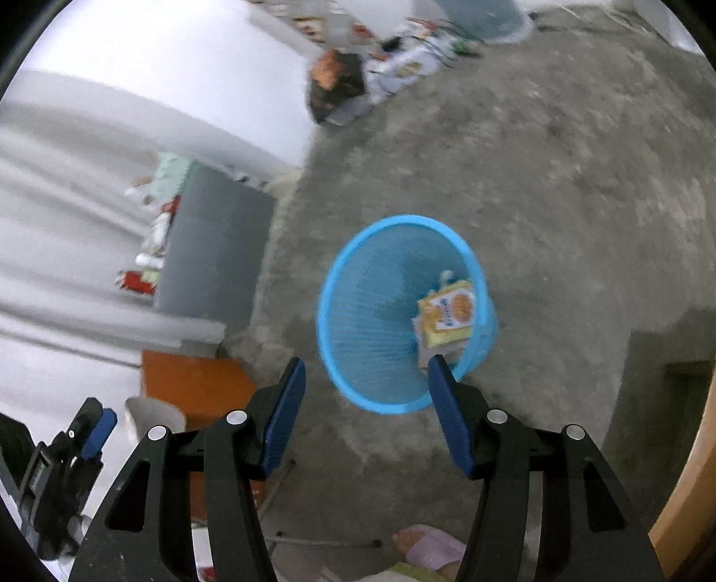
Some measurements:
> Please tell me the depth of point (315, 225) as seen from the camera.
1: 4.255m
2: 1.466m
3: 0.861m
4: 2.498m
3
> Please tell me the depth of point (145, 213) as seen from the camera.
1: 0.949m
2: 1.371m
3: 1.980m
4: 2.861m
1
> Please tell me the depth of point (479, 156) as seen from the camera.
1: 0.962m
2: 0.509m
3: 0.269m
2
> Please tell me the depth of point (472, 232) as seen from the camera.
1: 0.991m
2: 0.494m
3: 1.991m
2
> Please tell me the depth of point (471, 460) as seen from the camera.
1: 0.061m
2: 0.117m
1
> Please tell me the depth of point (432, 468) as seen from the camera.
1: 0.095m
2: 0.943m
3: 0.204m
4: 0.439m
4
